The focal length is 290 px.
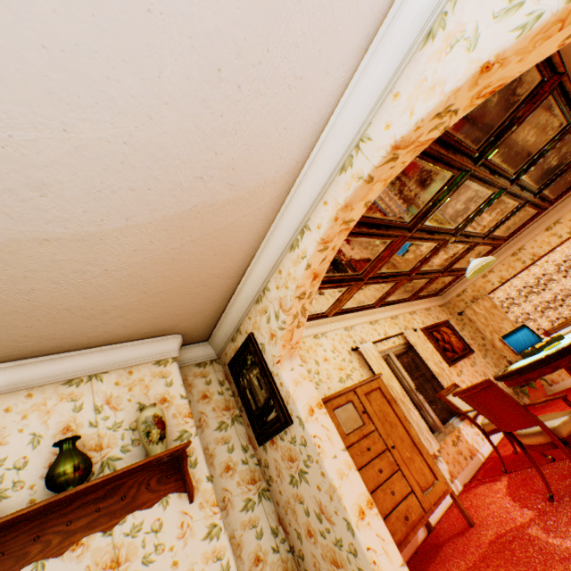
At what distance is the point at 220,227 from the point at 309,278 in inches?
34.2

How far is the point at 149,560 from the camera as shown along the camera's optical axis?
213 centimetres

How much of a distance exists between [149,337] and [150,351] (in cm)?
15

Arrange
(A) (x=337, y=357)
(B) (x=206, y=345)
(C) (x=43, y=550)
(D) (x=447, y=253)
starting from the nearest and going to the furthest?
(C) (x=43, y=550) → (B) (x=206, y=345) → (A) (x=337, y=357) → (D) (x=447, y=253)

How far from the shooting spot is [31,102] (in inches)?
48.5

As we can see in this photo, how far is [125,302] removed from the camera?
2504mm

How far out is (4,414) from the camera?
90.0 inches

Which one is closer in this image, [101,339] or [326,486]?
[326,486]

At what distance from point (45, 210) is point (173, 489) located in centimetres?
237

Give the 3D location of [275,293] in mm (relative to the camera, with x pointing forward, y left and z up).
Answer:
(2768, 99, -82)

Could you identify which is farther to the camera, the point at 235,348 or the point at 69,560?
the point at 235,348

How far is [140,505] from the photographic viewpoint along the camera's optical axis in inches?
90.4

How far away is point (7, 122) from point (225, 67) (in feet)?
3.32

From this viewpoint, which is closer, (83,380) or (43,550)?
(43,550)

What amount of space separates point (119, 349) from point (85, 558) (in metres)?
1.58

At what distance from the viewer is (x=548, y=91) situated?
2713mm

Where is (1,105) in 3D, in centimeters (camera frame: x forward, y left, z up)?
(120, 119, 76)

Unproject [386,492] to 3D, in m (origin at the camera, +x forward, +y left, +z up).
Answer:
(2.96, -1.05, -2.15)

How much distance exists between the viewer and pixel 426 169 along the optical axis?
292cm

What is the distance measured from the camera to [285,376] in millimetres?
2758

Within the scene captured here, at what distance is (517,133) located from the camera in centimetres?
315

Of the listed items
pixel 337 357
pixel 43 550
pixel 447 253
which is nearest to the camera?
pixel 43 550

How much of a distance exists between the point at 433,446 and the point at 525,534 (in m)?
1.75
